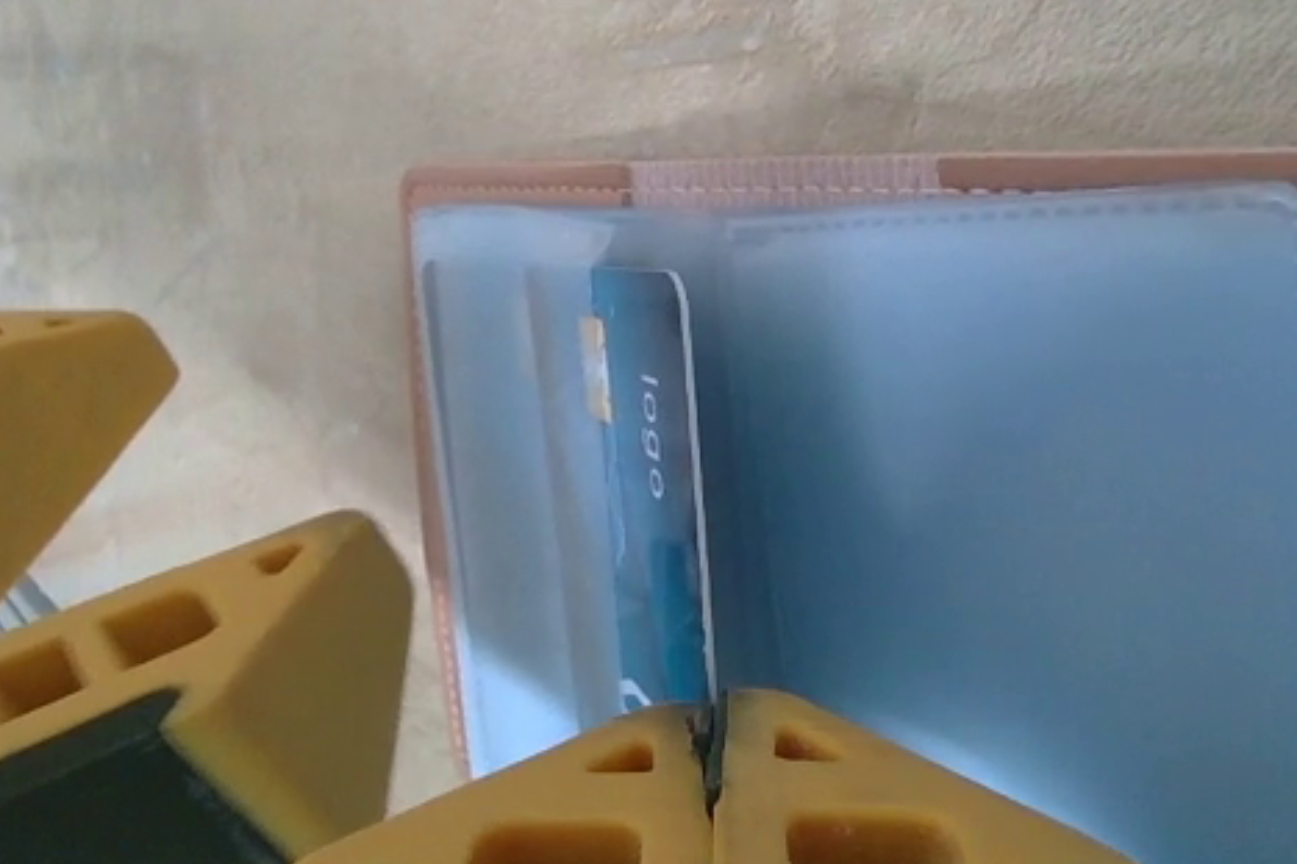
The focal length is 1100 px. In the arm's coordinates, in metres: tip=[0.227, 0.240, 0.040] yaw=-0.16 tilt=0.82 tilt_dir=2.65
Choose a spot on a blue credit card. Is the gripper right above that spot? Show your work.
Blue credit card: at (651, 476)
Where the gripper would land: (907, 645)
Error right in the image ≈ -0.025 m
Error up in the image ≈ 0.015 m
Image right, in the arm's axes = (cos(yaw), sin(yaw)) = (cos(-0.16), sin(-0.16)) = (0.987, -0.159)
Image up, in the arm's axes = (-sin(yaw), cos(yaw)) = (0.159, 0.987)
Move = error right × image right + error up × image up = -0.025 × (0.987, -0.159) + 0.015 × (0.159, 0.987) = (-0.022, 0.019) m
Goal = tip + move = (0.227, 0.240) + (-0.022, 0.019) = (0.205, 0.259) m
Distance to move = √((-0.022)² + 0.019²) = 0.029 m
Lined up (within 0.02 m)? 0.029 ≥ 0.02, so no
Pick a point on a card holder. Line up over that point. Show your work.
Card holder: at (529, 193)
Where the gripper would land: (907, 645)
Error right in the image ≈ -0.068 m
Error up in the image ≈ 0.042 m
Image right, in the arm's axes = (cos(yaw), sin(yaw)) = (cos(-0.16), sin(-0.16)) = (0.987, -0.159)
Image up, in the arm's axes = (-sin(yaw), cos(yaw)) = (0.159, 0.987)
Move = error right × image right + error up × image up = -0.068 × (0.987, -0.159) + 0.042 × (0.159, 0.987) = (-0.060, 0.052) m
Goal = tip + move = (0.227, 0.240) + (-0.060, 0.052) = (0.167, 0.292) m
Distance to move = √((-0.060)² + 0.052²) = 0.079 m
Already lined up (within 0.02 m)? 0.079 ≥ 0.02, so no
